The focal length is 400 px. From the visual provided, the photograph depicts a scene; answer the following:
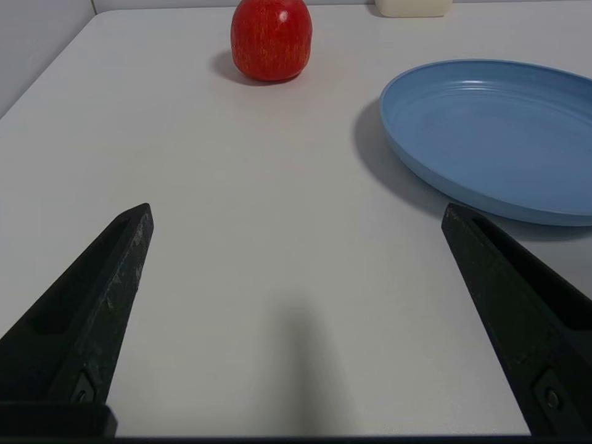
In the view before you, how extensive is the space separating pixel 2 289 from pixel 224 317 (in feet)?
0.394

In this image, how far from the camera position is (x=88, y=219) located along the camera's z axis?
0.234 meters

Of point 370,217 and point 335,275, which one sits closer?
point 335,275

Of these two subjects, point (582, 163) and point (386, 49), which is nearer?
point (582, 163)

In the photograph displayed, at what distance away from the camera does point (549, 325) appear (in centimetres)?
8.0

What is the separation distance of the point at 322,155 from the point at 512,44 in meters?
0.302

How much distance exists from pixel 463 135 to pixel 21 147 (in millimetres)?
334

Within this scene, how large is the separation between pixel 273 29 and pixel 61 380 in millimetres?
329

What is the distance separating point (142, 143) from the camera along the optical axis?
0.293 meters

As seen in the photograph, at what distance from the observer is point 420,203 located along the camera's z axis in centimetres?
25.5

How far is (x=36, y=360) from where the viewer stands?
0.064 m

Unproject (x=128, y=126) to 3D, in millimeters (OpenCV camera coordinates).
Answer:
(-135, -77, 311)

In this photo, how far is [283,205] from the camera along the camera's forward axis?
0.250 m

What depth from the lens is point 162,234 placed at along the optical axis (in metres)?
0.228

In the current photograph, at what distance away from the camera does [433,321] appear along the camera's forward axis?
195 millimetres

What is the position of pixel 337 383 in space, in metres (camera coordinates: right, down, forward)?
(0.017, 0.069, 0.170)

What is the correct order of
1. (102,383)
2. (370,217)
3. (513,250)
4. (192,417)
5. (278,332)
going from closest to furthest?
(102,383) → (513,250) → (192,417) → (278,332) → (370,217)

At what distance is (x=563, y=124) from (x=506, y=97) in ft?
0.160

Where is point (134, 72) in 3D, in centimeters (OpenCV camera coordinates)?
(-16.0, -14.8, 38.1)

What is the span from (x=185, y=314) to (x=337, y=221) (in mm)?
104

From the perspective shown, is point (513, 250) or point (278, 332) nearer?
point (513, 250)

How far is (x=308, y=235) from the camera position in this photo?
23.2 cm

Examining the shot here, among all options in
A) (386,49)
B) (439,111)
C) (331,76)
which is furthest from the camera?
(386,49)
